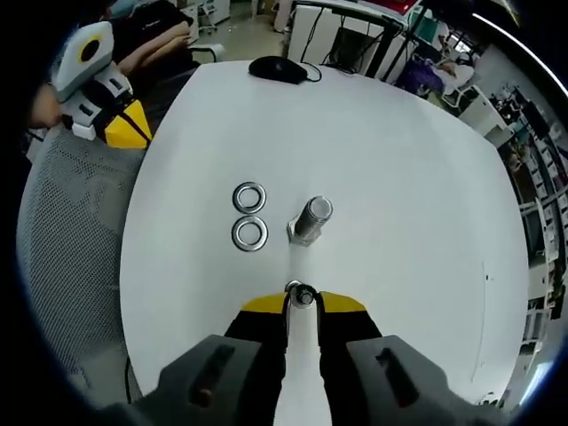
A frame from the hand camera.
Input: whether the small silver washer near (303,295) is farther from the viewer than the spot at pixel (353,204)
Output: No.
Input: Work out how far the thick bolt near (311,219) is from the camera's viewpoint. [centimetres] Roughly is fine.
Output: 13 centimeters.
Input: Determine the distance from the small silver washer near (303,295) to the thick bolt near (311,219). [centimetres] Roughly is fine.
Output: 5 centimeters.
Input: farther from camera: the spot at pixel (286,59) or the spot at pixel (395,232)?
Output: The spot at pixel (286,59).
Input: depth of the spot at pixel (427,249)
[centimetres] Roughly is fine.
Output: 21 centimeters.
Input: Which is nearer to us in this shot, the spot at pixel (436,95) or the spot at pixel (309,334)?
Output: The spot at pixel (309,334).
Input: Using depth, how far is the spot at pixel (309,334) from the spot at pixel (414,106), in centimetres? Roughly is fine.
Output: 51 centimeters.
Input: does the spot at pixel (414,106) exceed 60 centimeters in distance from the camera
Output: No.
